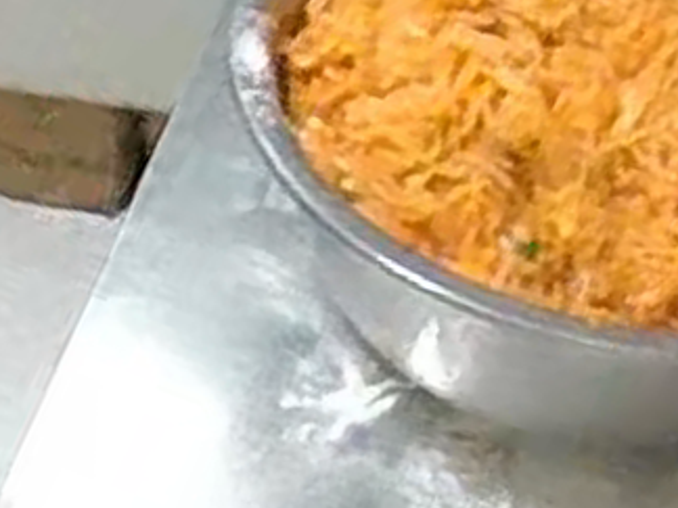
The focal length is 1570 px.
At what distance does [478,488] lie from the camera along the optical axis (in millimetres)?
552

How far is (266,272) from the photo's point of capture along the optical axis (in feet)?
2.045

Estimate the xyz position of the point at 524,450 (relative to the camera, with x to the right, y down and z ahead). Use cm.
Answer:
(6.7, 7.1, 56.1)

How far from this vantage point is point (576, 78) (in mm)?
566

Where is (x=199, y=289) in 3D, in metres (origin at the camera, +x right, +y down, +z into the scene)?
(-0.054, 0.014, 0.619)

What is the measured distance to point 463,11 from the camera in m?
0.576

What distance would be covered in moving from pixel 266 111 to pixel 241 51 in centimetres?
2.7

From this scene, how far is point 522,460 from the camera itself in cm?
55.9

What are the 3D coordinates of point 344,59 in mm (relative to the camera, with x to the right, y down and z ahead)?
(2, -72, 583)

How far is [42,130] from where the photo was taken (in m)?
1.750

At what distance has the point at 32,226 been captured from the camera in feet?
5.829

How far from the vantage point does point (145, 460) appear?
0.566 meters

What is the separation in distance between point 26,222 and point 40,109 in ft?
0.438

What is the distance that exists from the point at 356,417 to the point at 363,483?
31 mm

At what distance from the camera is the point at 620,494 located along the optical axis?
0.555 m
